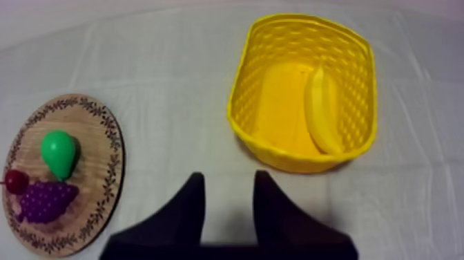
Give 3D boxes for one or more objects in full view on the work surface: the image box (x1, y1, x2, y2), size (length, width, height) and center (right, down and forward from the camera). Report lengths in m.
- yellow basket: [227, 14, 377, 173]; [0.222, 0.183, 0.107]; [0.100, -0.048, 0.362] m

